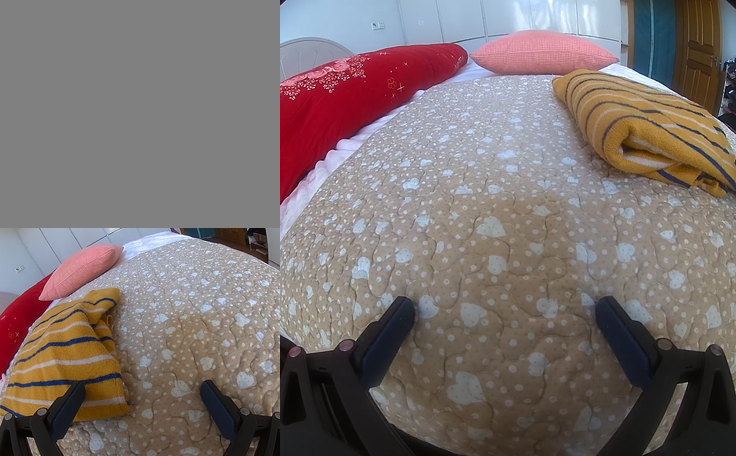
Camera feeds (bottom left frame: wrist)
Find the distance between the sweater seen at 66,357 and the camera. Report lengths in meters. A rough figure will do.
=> About 0.12 m from the camera.
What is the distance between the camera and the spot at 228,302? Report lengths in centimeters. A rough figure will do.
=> Roughly 14 cm.
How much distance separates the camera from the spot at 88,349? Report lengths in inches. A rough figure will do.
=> I'd estimate 5 in.
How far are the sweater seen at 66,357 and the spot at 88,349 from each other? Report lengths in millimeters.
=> Just about 26 mm.
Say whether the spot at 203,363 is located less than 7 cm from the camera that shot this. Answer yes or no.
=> No.
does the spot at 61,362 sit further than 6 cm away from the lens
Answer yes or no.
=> Yes.
